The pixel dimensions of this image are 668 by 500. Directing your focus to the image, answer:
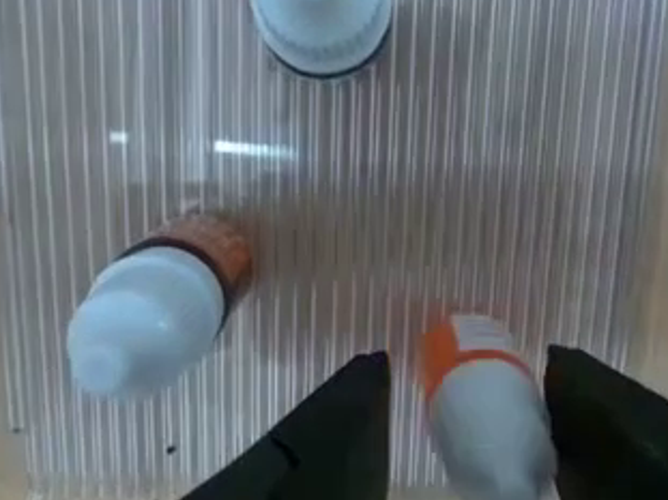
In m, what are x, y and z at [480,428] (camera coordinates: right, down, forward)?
(0.019, 0.023, 0.087)

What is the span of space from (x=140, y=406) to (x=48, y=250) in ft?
0.112

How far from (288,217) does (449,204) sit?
0.029 m

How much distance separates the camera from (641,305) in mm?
125

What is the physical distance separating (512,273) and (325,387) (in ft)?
0.167

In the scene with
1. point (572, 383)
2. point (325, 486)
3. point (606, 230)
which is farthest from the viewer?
point (606, 230)

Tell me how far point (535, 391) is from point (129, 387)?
53 millimetres

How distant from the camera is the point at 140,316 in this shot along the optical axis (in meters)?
0.086

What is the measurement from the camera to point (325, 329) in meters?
0.131

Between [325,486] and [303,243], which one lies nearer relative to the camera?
[325,486]

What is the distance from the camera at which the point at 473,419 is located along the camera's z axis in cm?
8.9

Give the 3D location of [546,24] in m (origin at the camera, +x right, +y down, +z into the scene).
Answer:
(0.037, -0.039, 0.116)

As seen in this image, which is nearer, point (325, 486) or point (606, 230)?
point (325, 486)

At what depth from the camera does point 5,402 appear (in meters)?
0.139

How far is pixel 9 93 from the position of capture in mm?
126

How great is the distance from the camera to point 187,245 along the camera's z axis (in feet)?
0.349

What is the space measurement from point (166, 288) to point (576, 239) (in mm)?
74

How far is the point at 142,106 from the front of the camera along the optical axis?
12.5 cm

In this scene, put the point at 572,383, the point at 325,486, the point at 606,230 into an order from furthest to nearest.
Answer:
the point at 606,230
the point at 572,383
the point at 325,486

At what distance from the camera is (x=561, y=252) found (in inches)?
4.90

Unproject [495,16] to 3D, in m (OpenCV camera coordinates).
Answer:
(0.028, -0.040, 0.116)

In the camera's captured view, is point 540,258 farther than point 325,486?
Yes
